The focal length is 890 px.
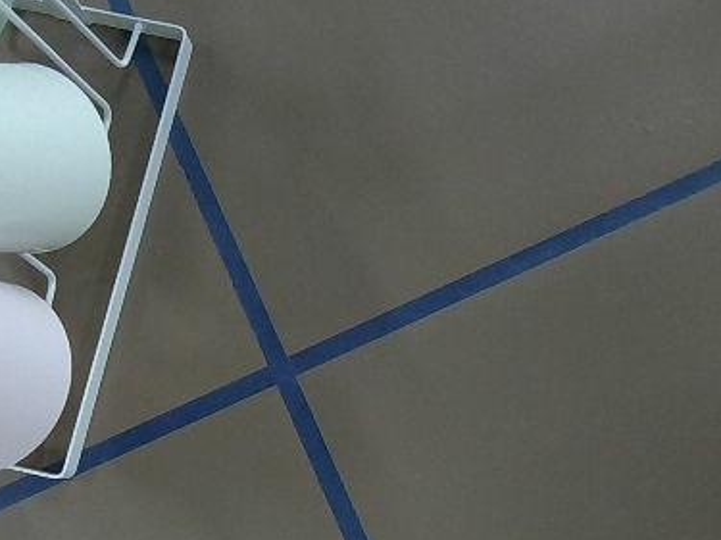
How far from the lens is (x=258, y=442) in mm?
411

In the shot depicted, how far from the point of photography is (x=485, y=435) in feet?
1.335

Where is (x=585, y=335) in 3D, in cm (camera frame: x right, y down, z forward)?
(10.3, 3.0, 41.6)

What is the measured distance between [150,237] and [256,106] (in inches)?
3.28

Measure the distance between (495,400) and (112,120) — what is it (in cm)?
23.3

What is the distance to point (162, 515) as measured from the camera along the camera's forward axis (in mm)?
405

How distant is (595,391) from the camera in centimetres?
40.9

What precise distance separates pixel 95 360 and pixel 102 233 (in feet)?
0.207

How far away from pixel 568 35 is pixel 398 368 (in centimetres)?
18.3

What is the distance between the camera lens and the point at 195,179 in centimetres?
44.2

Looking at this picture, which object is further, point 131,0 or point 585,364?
point 131,0

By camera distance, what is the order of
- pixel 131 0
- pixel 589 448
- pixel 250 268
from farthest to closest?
pixel 131 0
pixel 250 268
pixel 589 448

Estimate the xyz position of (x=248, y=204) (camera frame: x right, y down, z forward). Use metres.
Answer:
(-0.054, -0.032, 0.438)

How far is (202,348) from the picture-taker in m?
0.422

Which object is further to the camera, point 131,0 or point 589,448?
point 131,0

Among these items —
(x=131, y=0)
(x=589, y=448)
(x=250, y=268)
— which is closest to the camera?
(x=589, y=448)

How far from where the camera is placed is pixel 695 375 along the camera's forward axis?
40.9cm

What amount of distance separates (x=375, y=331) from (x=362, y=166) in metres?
0.082

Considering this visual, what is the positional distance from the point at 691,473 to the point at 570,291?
9.7cm

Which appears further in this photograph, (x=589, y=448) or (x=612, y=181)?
(x=612, y=181)

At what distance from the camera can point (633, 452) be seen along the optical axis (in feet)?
1.320

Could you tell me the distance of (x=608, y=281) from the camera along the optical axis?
1.382 feet

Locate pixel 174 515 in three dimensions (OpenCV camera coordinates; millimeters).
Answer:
(-86, 114, 405)
